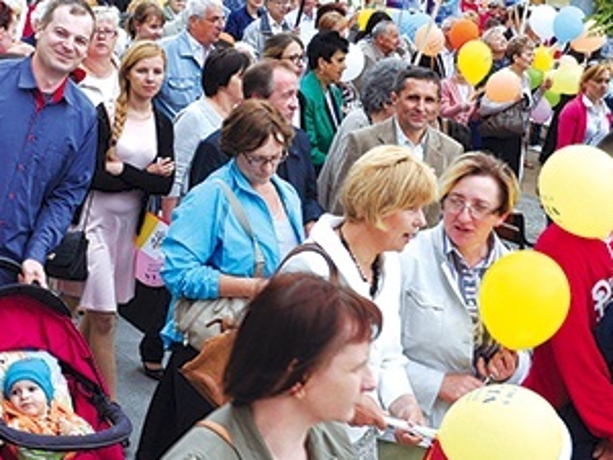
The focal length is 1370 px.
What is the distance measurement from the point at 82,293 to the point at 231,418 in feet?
12.7

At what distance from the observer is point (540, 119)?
15.5 metres

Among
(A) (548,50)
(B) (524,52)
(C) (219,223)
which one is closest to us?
(C) (219,223)

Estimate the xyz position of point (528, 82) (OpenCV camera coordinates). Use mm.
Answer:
(2128, -1418, 13302)

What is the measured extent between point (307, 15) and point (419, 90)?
1055cm

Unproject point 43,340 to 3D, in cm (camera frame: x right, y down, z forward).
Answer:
(-99, 42, 511)

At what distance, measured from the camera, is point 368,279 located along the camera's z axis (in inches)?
178

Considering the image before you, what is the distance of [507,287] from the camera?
4344 millimetres

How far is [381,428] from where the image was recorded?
12.6 ft

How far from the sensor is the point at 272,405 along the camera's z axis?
9.65 ft

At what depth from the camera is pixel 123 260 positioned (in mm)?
6939

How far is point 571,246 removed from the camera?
4.99 meters

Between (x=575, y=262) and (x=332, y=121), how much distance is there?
11.9 feet

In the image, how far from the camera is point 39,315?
5.12 meters

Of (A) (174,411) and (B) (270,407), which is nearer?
(B) (270,407)

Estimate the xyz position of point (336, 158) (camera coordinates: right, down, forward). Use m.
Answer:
(0.15, -0.37, 7.13)

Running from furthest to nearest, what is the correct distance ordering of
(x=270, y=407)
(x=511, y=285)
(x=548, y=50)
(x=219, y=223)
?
(x=548, y=50) > (x=219, y=223) > (x=511, y=285) > (x=270, y=407)

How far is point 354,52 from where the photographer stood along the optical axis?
10.6 meters

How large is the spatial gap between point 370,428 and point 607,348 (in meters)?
1.04

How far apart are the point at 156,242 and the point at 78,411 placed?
6.48 feet

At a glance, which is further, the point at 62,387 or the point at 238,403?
the point at 62,387

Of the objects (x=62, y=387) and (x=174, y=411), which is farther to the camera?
(x=174, y=411)

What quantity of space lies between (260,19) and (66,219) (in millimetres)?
7295
